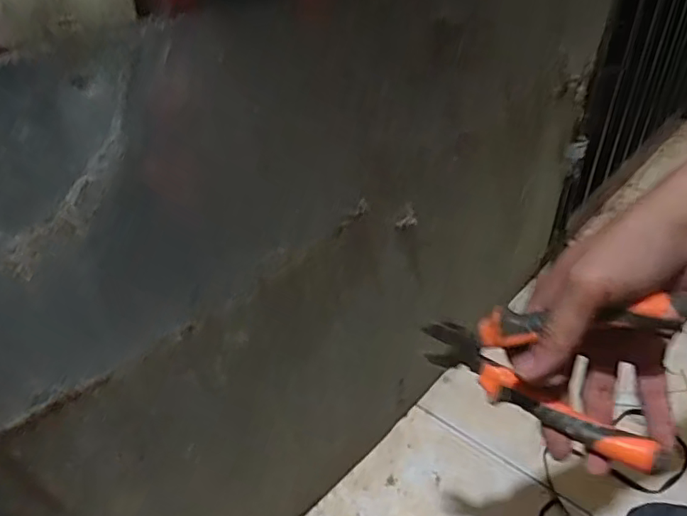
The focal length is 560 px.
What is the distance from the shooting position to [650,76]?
1.158 meters

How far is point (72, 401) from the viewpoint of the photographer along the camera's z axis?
323mm

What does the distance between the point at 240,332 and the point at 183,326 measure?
0.052m

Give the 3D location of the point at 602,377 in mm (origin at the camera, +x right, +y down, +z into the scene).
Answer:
(161, 74, 342)

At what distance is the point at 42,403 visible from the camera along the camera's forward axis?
31.1 cm

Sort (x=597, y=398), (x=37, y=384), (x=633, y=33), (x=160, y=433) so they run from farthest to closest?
(x=633, y=33)
(x=160, y=433)
(x=597, y=398)
(x=37, y=384)

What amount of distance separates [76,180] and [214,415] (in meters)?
0.212

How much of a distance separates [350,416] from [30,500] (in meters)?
0.378

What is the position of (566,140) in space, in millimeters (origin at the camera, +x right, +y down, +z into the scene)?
(313, -164, 772)

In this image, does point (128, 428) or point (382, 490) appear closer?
point (128, 428)

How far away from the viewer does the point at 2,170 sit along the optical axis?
0.817 feet

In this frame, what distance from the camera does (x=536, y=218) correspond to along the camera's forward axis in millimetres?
878

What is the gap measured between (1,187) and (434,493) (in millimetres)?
558

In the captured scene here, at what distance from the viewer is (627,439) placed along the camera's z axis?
312 millimetres

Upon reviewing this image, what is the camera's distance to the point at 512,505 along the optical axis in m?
0.632

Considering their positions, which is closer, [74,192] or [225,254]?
[74,192]

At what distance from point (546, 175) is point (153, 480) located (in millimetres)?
657

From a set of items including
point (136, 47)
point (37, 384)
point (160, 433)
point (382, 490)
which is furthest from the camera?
point (382, 490)

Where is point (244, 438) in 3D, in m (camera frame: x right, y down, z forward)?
(-0.077, 0.142, 0.451)

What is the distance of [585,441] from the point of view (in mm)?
321

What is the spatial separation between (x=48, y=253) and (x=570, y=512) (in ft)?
1.943

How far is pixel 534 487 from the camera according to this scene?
0.640m

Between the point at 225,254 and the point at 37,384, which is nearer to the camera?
the point at 37,384
